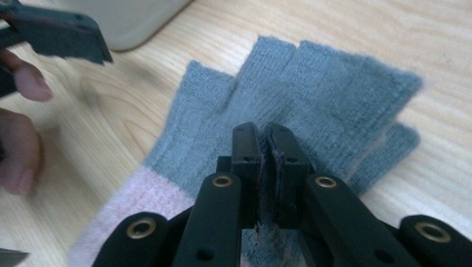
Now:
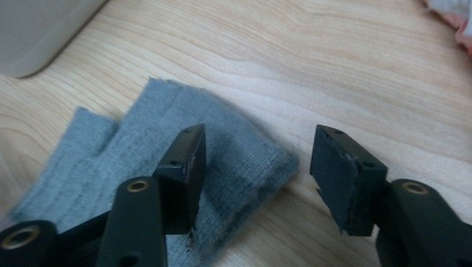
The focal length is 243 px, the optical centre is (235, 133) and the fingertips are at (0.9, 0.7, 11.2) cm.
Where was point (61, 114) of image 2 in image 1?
[163, 87]
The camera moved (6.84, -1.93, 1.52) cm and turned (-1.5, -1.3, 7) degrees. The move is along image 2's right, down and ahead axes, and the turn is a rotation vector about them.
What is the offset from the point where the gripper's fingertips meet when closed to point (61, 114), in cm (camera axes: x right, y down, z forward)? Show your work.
In image 1: (163, 87)
Lens distortion: small
Corrected for the turn = (163, 87) rotated by (1.5, 1.3, -7) degrees = (163, 90)
Parallax in x = 163 - 61 = 102 px
Pixels from centre = 163 - 235 = -72 px
Depth = (focal length · move right - pixels from centre · move ahead) / parallax = (243 · 6.84 - (-72) · 1.52) / 102 = (1662.12 - (-109.44)) / 102 = 1771.56 / 102 = 17.4 cm
Right of the camera = (x - centre x) · depth / focal length = (61 - 235) · 17.4 / 243 = -12.5 cm
Down from the camera = (y - centre y) · depth / focal length = (114 - 133) · 17.4 / 243 = -1.4 cm
Offset = (right, down, depth) - fingertips = (-12.5, -1.4, 17.4) - (0.9, 0.7, 11.2) = (-13.4, -2.1, 6.2) cm
Would the fingertips close on that exact spot? no
